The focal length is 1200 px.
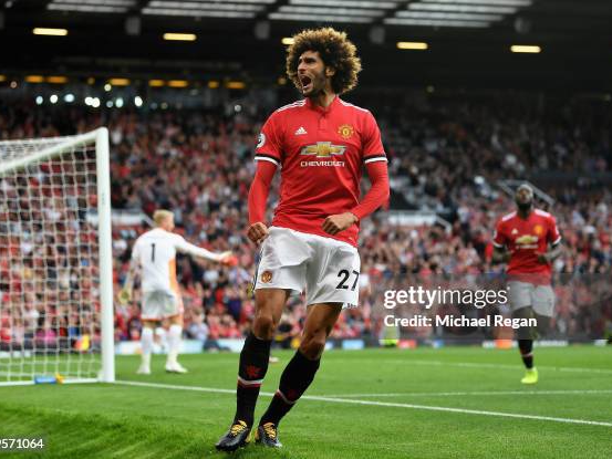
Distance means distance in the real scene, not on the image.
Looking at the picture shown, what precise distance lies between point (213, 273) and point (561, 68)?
58.4ft

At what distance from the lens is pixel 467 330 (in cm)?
2558

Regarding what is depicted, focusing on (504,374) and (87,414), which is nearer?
(87,414)

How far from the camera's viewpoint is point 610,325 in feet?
89.6

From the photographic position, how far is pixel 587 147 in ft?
143

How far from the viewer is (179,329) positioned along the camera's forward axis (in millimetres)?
16193

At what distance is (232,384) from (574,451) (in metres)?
6.94

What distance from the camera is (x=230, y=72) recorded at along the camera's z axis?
40727 millimetres

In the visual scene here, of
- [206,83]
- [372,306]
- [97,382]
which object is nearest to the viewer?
[97,382]

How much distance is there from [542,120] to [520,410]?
35781 millimetres

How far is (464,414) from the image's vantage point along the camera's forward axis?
9504mm

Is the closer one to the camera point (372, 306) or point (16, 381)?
point (16, 381)

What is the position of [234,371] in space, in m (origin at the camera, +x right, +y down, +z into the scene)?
(-0.96, 1.90, 16.07)

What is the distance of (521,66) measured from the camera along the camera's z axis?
42.1m

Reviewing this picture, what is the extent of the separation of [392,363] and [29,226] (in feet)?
25.7

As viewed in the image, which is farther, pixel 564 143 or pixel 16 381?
pixel 564 143

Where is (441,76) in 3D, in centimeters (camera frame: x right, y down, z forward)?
(485, -549, 4311)

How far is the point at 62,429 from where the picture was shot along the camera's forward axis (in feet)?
27.8

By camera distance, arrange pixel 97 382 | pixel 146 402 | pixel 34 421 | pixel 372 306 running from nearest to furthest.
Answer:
pixel 34 421, pixel 146 402, pixel 97 382, pixel 372 306

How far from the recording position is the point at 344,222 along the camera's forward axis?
661cm

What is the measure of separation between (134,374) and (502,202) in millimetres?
24512

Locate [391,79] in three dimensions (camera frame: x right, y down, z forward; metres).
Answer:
(3.05, -5.38, 42.90)

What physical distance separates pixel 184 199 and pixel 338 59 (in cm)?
2649
